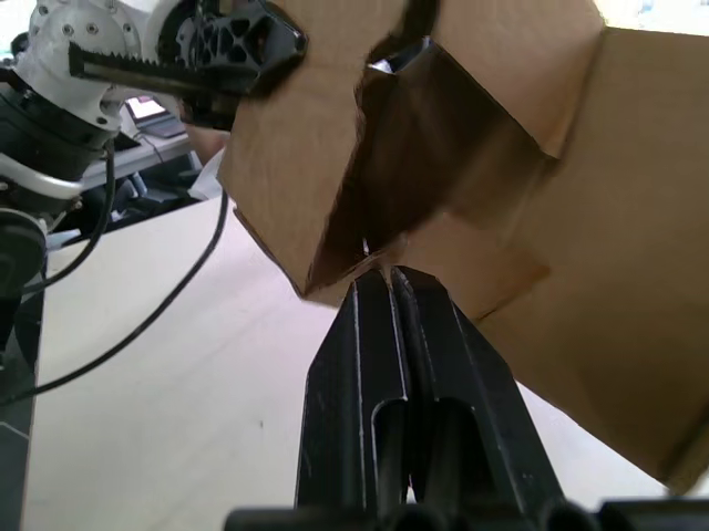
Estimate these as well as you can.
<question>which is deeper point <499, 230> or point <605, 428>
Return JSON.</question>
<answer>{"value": "point <499, 230>"}</answer>
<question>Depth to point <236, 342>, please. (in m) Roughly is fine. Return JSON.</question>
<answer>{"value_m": 0.38}</answer>
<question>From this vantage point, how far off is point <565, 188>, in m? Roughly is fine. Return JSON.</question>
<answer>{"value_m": 0.10}</answer>
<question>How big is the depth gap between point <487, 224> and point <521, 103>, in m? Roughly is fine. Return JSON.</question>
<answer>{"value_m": 0.02}</answer>
